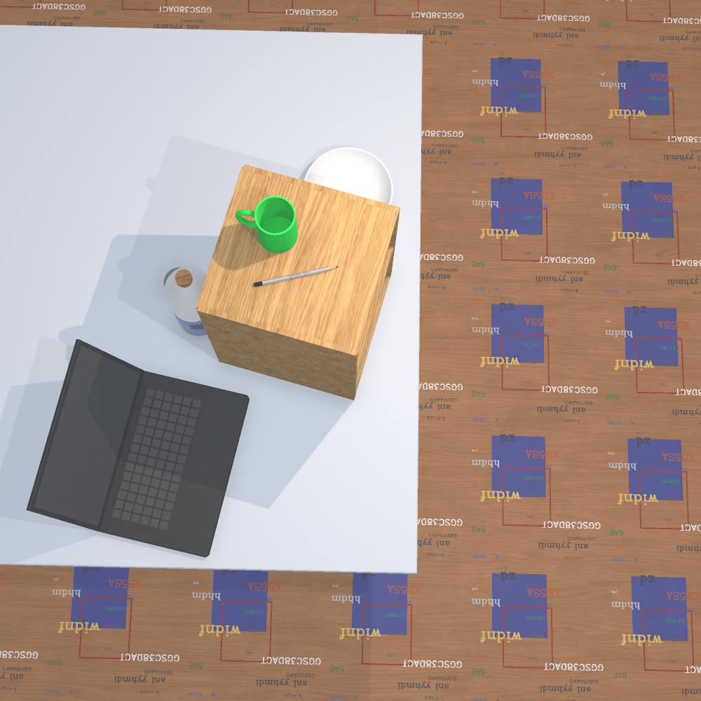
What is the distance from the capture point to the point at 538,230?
335.5 centimetres

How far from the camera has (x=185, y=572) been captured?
3.157m

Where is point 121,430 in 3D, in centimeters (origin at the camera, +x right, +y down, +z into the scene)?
(-45.0, 15.8, 254.4)

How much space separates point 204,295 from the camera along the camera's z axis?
221.0 cm

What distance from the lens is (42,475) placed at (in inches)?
93.32

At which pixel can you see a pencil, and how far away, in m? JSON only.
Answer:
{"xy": [294, 276], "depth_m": 2.211}

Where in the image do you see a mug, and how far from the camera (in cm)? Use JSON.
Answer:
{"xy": [273, 223], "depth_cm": 223.5}

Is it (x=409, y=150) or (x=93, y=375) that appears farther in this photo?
(x=409, y=150)

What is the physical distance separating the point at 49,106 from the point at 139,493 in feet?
2.768

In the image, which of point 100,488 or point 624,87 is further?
point 624,87

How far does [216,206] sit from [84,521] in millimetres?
696

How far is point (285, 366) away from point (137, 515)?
419 mm

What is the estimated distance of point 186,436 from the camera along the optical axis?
8.389 feet

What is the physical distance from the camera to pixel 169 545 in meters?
2.511

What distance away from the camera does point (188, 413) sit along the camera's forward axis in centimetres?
256.8

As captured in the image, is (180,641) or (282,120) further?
(180,641)

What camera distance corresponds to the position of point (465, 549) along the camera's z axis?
10.409ft

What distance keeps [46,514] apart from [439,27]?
5.868 feet

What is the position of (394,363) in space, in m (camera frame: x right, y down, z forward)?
(0.088, 0.026, 2.605)
